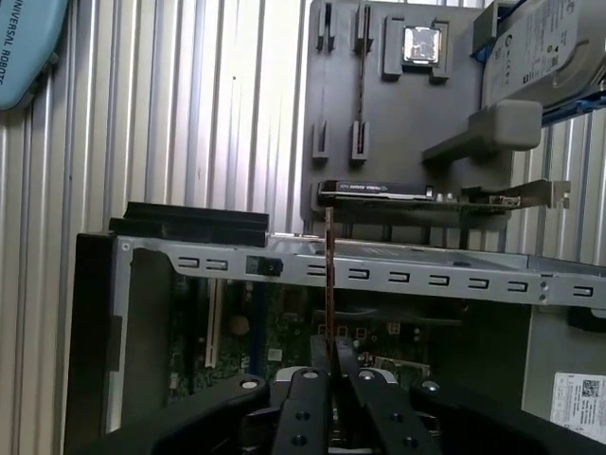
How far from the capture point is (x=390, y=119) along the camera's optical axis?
361 millimetres

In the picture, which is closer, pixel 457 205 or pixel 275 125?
pixel 457 205

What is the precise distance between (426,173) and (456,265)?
0.577 ft

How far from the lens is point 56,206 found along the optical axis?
1.187 ft

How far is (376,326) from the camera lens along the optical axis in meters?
0.361

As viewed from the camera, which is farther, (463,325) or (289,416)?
(463,325)

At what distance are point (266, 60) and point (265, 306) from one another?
0.785ft

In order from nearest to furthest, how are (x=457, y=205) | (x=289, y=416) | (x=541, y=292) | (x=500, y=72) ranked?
(x=289, y=416), (x=541, y=292), (x=457, y=205), (x=500, y=72)

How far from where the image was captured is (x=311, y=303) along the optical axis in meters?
0.360

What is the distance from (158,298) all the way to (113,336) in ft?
0.406

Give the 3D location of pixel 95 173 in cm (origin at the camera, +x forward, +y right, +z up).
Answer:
(36.2, -20.3, 5.6)

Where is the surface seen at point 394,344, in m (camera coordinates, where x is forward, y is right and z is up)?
(0.363, 0.088, -0.109)

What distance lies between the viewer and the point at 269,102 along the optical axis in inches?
14.37

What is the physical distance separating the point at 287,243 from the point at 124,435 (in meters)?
0.191

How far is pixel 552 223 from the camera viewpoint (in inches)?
14.87

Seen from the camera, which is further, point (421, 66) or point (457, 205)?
point (421, 66)

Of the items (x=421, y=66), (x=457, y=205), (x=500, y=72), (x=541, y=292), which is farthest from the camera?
(x=421, y=66)

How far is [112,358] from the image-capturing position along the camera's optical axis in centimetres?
20.4

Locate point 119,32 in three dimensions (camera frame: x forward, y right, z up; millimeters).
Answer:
(359, -178, 193)

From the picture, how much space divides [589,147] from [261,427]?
1.412 feet

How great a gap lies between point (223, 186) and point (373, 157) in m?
0.148

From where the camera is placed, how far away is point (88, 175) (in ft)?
1.193

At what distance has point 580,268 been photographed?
0.292 m
